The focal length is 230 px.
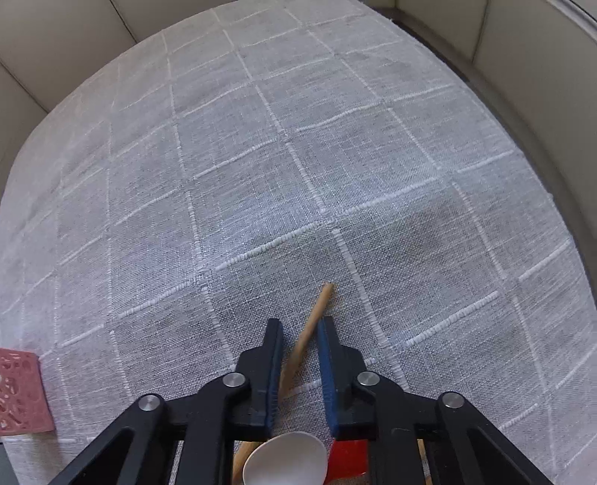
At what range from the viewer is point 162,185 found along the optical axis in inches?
6.11

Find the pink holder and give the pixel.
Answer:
[18, 396]

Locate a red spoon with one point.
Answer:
(346, 462)

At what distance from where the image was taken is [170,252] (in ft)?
0.450

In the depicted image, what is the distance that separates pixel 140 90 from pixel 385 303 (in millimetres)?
298

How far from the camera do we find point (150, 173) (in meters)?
0.161

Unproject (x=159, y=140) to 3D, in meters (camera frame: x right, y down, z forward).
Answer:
(-0.109, -0.082, 0.172)

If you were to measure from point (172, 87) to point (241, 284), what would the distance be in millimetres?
206

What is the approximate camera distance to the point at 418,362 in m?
0.101

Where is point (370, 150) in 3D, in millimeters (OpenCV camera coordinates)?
(44, -55, 141)

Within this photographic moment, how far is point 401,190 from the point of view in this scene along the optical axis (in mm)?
130

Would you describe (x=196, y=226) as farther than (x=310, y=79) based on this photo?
No

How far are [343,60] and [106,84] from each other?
300mm

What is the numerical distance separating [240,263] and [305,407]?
0.261 ft

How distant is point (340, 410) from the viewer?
6.7 cm

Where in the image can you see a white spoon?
(287, 462)

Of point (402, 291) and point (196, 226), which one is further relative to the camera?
point (196, 226)

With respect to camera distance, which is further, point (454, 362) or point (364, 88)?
point (364, 88)

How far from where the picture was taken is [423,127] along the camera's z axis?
0.142 m

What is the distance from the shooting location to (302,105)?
16.0cm
